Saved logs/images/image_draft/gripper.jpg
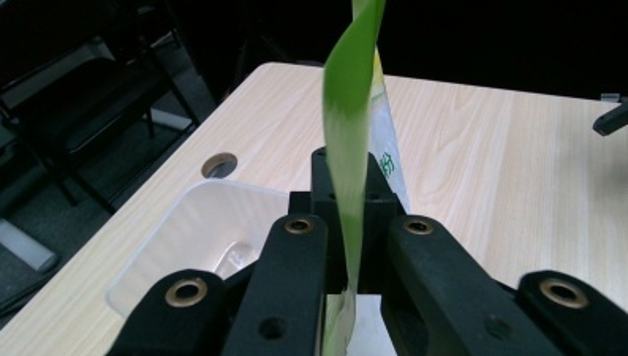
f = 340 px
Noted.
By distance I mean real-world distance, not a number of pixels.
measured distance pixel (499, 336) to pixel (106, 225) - 0.465 m
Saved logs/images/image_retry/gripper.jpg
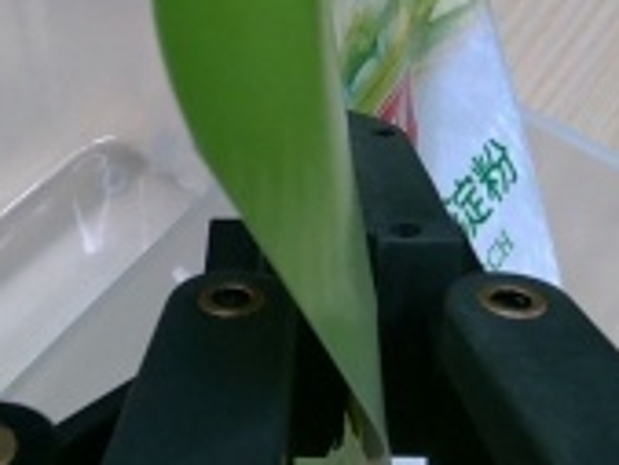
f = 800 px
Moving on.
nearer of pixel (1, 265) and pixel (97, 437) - pixel (97, 437)
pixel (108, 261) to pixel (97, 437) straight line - 0.203 m
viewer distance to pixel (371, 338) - 0.084 m
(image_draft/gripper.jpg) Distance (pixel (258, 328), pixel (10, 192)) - 2.025 m
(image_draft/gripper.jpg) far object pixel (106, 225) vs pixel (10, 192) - pixel (10, 192)
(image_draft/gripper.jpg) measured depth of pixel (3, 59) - 0.764 m
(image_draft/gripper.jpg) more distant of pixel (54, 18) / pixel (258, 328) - pixel (54, 18)
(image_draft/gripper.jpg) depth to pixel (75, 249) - 1.273 m
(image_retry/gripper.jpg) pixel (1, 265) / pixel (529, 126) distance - 0.171 m
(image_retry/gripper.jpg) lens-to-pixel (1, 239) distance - 0.262 m
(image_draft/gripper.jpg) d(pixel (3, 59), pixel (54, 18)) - 0.149 m
